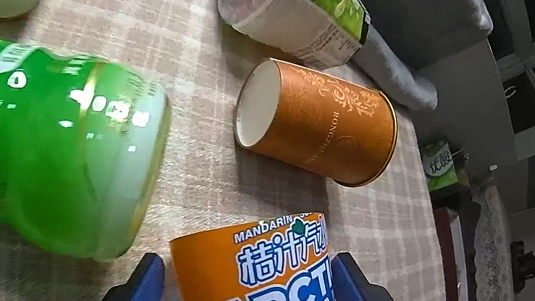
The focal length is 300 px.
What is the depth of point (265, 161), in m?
0.188
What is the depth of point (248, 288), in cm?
8.9
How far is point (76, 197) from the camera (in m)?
0.063
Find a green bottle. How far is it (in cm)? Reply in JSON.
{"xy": [25, 137], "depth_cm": 5.5}
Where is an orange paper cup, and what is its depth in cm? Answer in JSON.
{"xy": [335, 128], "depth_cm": 15.2}
